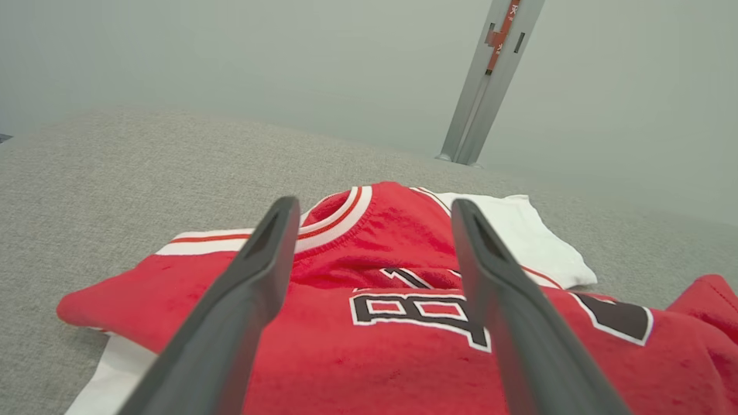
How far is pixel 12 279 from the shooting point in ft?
0.688

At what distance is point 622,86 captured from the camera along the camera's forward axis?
26.86 inches

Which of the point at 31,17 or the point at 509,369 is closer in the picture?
the point at 509,369

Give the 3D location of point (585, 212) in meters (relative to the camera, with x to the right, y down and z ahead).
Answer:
(0.242, 0.005, 0.424)

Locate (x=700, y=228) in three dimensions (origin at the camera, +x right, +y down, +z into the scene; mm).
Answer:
(415, 27, 469)

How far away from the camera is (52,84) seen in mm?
728

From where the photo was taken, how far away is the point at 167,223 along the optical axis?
268 mm

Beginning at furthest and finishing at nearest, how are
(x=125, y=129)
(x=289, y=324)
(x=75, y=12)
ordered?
1. (x=75, y=12)
2. (x=125, y=129)
3. (x=289, y=324)

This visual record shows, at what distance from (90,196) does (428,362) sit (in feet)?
0.891

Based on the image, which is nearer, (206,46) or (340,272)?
(340,272)

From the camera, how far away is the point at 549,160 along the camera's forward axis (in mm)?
776

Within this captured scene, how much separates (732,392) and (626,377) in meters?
0.067

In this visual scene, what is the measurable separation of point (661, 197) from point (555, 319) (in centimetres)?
95.1

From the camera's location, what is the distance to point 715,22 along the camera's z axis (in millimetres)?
613

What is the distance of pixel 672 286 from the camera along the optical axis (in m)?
0.332

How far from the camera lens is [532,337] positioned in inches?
2.70

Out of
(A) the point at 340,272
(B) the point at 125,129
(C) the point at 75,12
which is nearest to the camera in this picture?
(A) the point at 340,272

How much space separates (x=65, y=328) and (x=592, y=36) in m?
0.792

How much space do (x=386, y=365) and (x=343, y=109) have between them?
0.639 metres

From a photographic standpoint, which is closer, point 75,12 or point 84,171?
point 84,171

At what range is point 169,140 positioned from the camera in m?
0.367

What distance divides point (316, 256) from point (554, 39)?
0.626 meters

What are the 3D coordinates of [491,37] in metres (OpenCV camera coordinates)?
(0.217, -0.302, 0.656)
